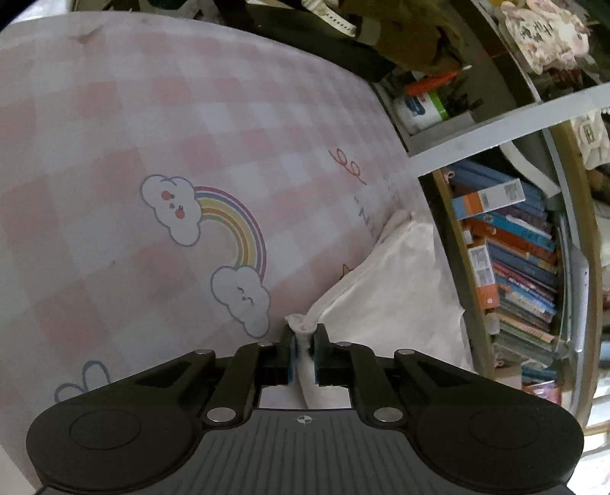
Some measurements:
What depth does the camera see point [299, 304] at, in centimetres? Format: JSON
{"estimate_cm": 17.7}
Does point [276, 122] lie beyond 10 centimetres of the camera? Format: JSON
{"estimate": true}
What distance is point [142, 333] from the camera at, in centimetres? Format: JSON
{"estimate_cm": 10.4}
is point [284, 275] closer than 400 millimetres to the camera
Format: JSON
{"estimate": true}
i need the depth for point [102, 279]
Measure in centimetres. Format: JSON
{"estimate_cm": 9.6}
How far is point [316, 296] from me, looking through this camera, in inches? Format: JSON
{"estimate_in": 7.5}
